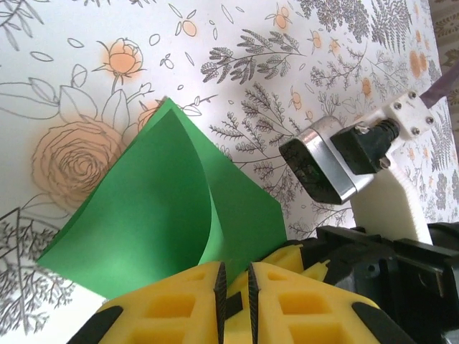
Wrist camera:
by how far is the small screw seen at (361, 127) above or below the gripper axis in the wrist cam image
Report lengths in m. up 0.035 m
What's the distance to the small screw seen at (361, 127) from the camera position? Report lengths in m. about 0.126 m
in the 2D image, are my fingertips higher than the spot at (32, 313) yes
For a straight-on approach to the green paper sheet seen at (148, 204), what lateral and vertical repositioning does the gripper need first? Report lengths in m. left 0.040 m, up 0.002 m
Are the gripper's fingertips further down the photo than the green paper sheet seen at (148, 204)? yes
